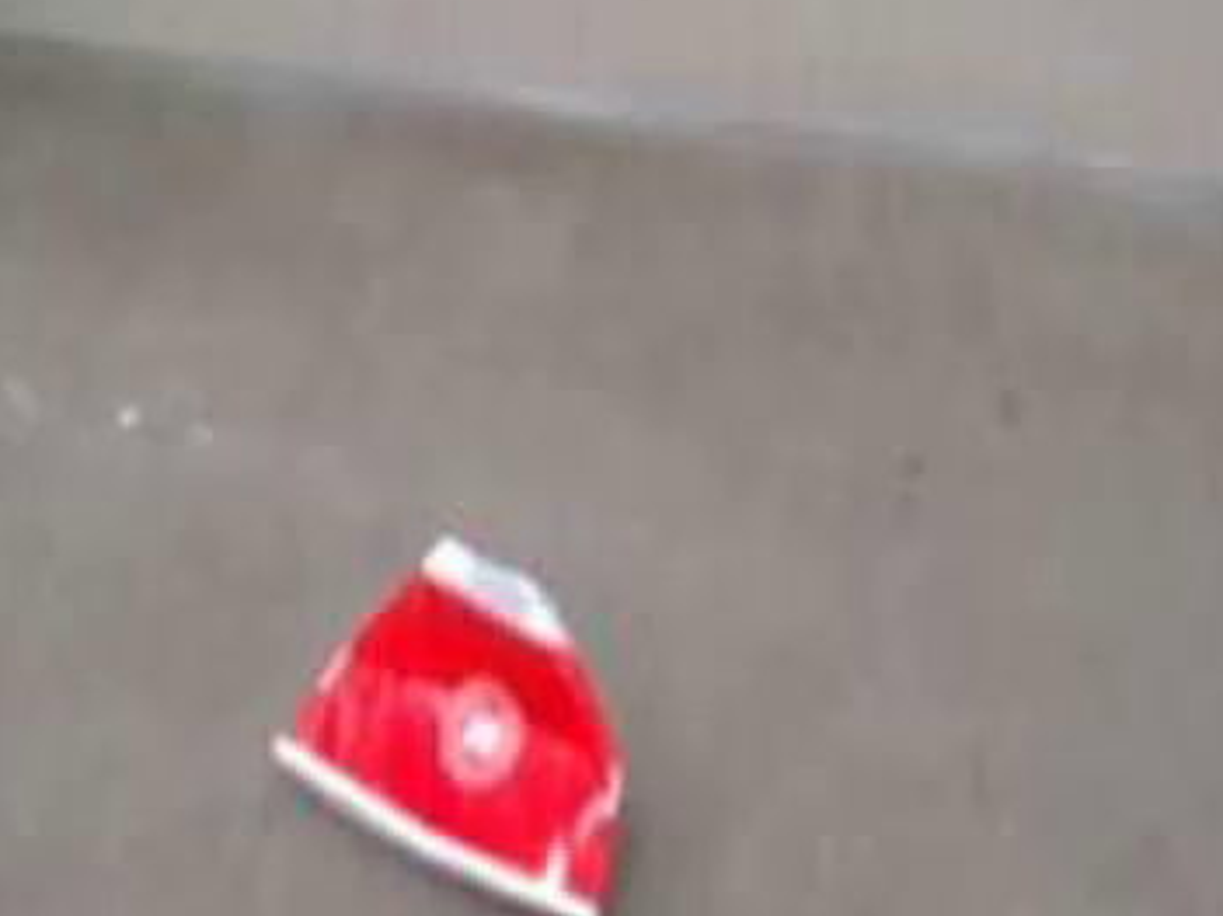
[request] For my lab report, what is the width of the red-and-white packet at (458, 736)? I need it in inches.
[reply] Probably around 5.5 in.
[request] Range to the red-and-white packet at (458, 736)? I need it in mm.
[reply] That's 751 mm.
